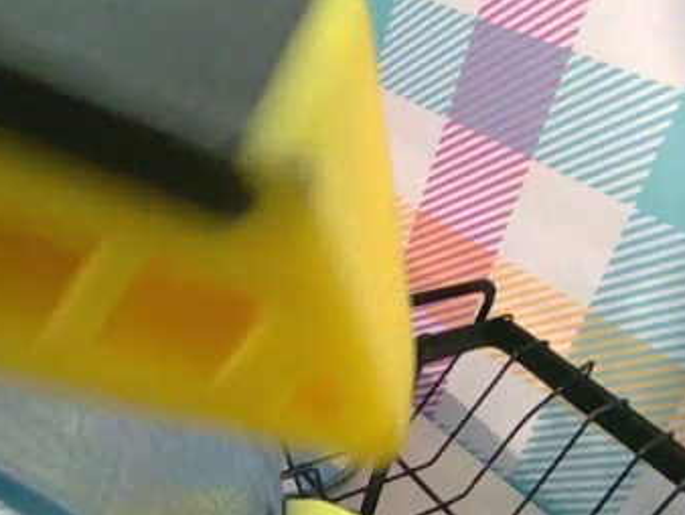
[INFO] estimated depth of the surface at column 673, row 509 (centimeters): 62.4
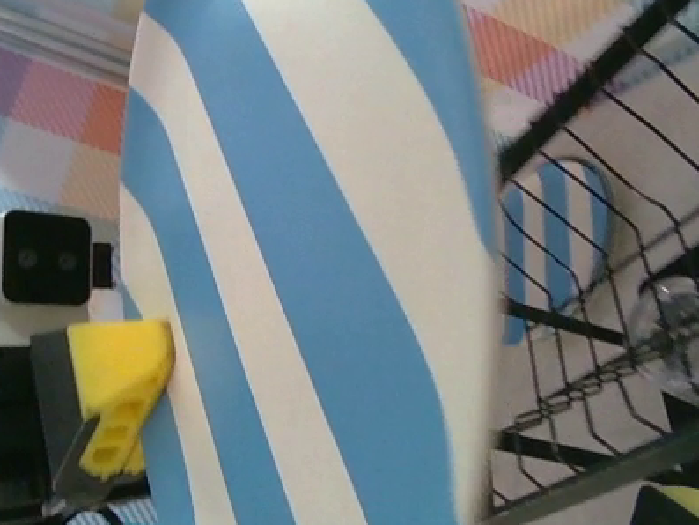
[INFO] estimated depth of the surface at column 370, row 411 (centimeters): 11.9
